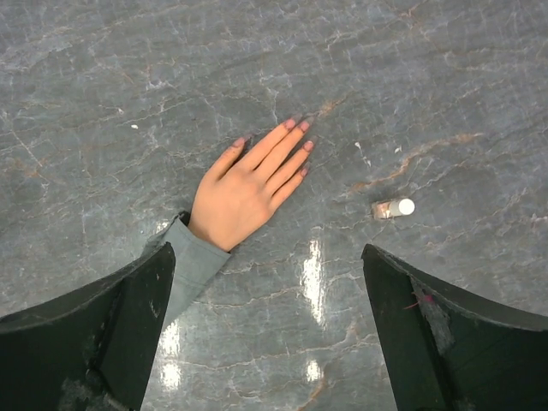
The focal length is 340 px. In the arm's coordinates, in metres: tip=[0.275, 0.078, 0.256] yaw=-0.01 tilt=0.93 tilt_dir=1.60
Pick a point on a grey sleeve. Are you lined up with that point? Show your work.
Grey sleeve: pixel (199, 260)
Spot straight below the gripper: (279, 237)
Error right in the picture ≈ -0.082 m
Error up in the picture ≈ -0.022 m
Picture right, in the arm's axes = (cos(yaw), sin(yaw)) = (cos(-0.01), sin(-0.01)) = (1.000, -0.010)
Picture up, in the arm's axes = (-sin(yaw), cos(yaw)) = (0.010, 1.000)
Move = error right × picture right + error up × picture up = -0.082 × (1.000, -0.010) + (-0.022) × (0.010, 1.000) = (-0.082, -0.021) m
Goal = tip + move = (0.275, 0.078) + (-0.082, -0.021) = (0.193, 0.057) m
Length of the move = √((-0.082)² + (-0.021)²) = 0.085 m
Lined up (within 0.02 m)? 0.085 ≥ 0.02, so no
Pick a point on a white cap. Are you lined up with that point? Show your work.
White cap: pixel (406, 205)
Spot straight below the gripper: (279, 237)
Error right in the picture ≈ 0.130 m
Error up in the picture ≈ 0.033 m
Picture right, in the arm's axes = (cos(yaw), sin(yaw)) = (cos(-0.01), sin(-0.01)) = (1.000, -0.010)
Picture up, in the arm's axes = (-sin(yaw), cos(yaw)) = (0.010, 1.000)
Move = error right × picture right + error up × picture up = 0.130 × (1.000, -0.010) + 0.033 × (0.010, 1.000) = (0.130, 0.032) m
Goal = tip + move = (0.275, 0.078) + (0.130, 0.032) = (0.405, 0.110) m
Length of the move = √(0.130² + 0.032²) = 0.134 m
Lined up (within 0.02 m)? 0.134 ≥ 0.02, so no
